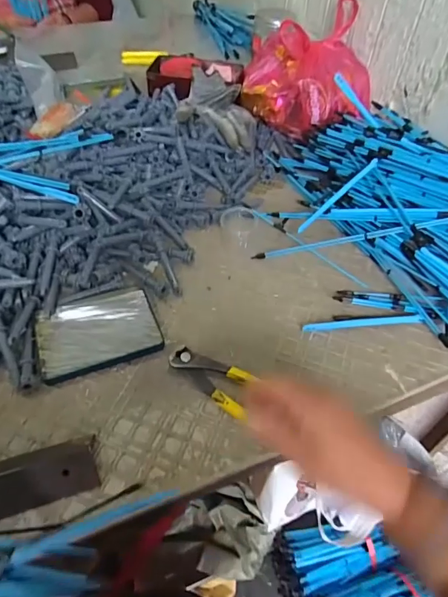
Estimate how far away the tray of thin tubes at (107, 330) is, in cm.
46.3
